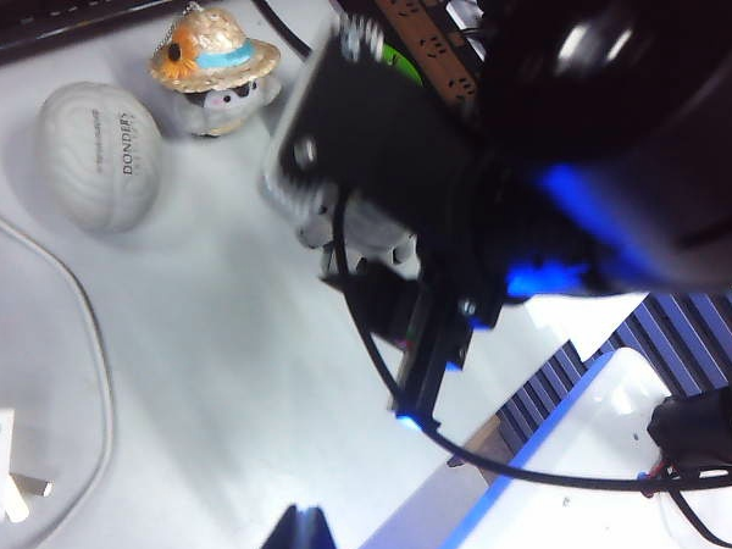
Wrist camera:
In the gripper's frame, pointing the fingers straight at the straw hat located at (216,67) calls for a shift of 71 millimeters to the left and 40 millimeters up.
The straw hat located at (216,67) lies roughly 277 millimeters from the fingertips.
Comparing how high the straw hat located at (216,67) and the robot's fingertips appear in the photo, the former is higher.
